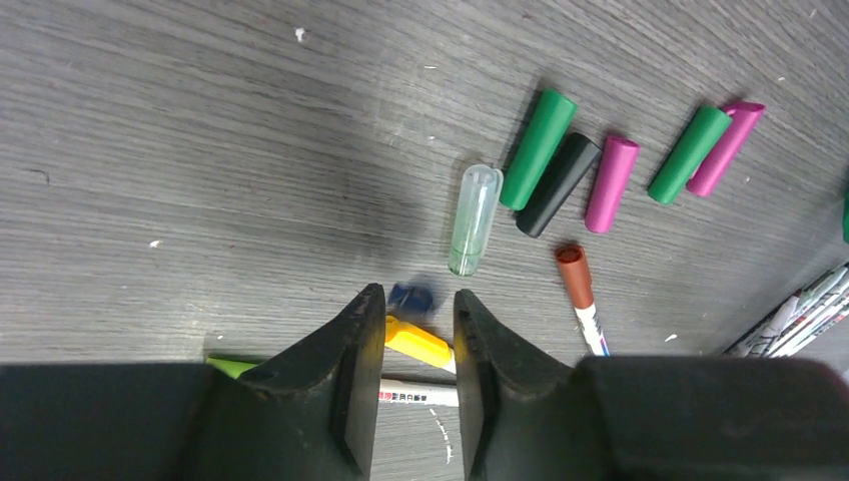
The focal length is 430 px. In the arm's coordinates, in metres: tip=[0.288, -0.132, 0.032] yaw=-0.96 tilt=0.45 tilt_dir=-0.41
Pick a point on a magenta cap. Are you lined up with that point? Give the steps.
Magenta cap: pixel (744, 110)
Where the gripper would land: (398, 261)
Error right in the image ≈ 0.142 m
Error up in the image ≈ 0.044 m
Image right, in the arm's axes = (cos(yaw), sin(yaw)) = (cos(-0.96), sin(-0.96)) = (0.574, -0.819)
Image up, in the arm's axes = (-sin(yaw), cos(yaw)) = (0.819, 0.574)
Move = error right · image right + error up · image up = 0.142 · (0.574, -0.819) + 0.044 · (0.819, 0.574) = (0.118, -0.091) m
Target = tip + move = (0.288, -0.132) + (0.118, -0.091) = (0.406, -0.223) m
Distance to move = √(0.118² + (-0.091)²) = 0.149 m
Lined up (within 0.02 m)? 0.149 ≥ 0.02, so no
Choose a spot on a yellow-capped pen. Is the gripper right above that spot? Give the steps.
Yellow-capped pen: pixel (410, 340)
Where the gripper would land: (398, 261)
Error right in the image ≈ 0.001 m
Error up in the image ≈ -0.035 m
Image right, in the arm's axes = (cos(yaw), sin(yaw)) = (cos(-0.96), sin(-0.96)) = (0.574, -0.819)
Image up, in the arm's axes = (-sin(yaw), cos(yaw)) = (0.819, 0.574)
Move = error right · image right + error up · image up = 0.001 · (0.574, -0.819) + (-0.035) · (0.819, 0.574) = (-0.028, -0.021) m
Target = tip + move = (0.288, -0.132) + (-0.028, -0.021) = (0.260, -0.153) m
Distance to move = √((-0.028)² + (-0.021)²) = 0.035 m
Lined up (within 0.02 m)? 0.035 ≥ 0.02, so no
